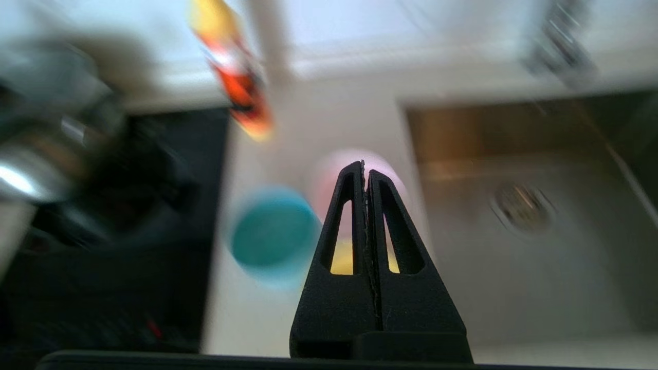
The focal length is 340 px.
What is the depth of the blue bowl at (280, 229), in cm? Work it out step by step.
True size ≈ 11.6 cm
Edges: (254, 279), (299, 194)
Size in pixels = sqrt((299 - 254)^2 + (279 - 194)^2) = 96 px
Depth = focal length * true size / size in pixels = 340 * 11.6 / 96 = 41.1 cm
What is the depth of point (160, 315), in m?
0.415
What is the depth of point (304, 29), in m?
0.573
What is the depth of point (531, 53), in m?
0.572
